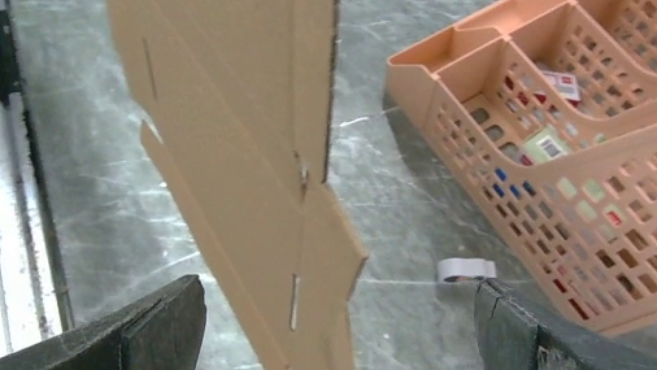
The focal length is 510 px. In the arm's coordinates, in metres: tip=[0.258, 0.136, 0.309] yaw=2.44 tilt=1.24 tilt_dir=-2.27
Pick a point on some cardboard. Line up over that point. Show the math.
Cardboard: pixel (221, 1)
Where the gripper would land: (348, 282)
Error right in the image: about -0.044 m
Error up in the image: about 0.096 m
Image right, in the arm's axes = (cos(yaw), sin(yaw)) = (cos(2.44), sin(2.44)) = (-0.764, 0.645)
Image up, in the arm's axes = (-sin(yaw), cos(yaw)) = (-0.645, -0.764)
Move = error right * image right + error up * image up = -0.044 * (-0.764, 0.645) + 0.096 * (-0.645, -0.764) = (-0.028, -0.102) m
New position = tip + move = (0.258, 0.136) + (-0.028, -0.102) = (0.230, 0.034) m
Length of the move = sqrt((-0.028)^2 + (-0.102)^2) = 0.106 m
Lined up already (within 0.02 m)? 0.106 >= 0.02, so no
